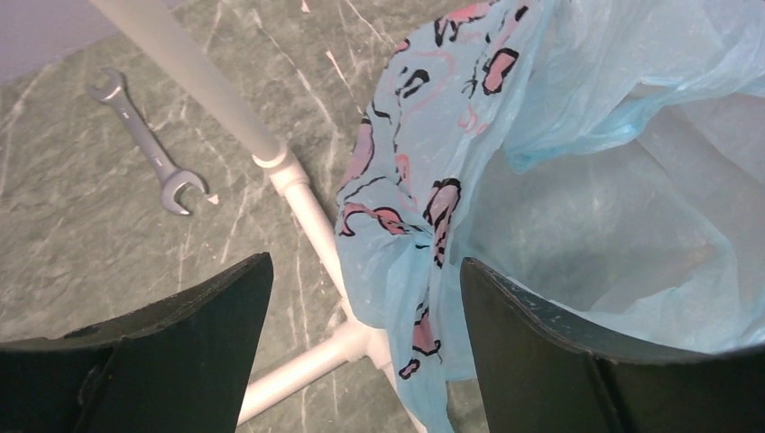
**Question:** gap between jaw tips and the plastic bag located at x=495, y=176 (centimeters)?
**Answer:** about 26.9 cm

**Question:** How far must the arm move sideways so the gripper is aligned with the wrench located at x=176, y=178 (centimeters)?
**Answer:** left by 21.5 cm

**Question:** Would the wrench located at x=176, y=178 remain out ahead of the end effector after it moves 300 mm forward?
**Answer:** no

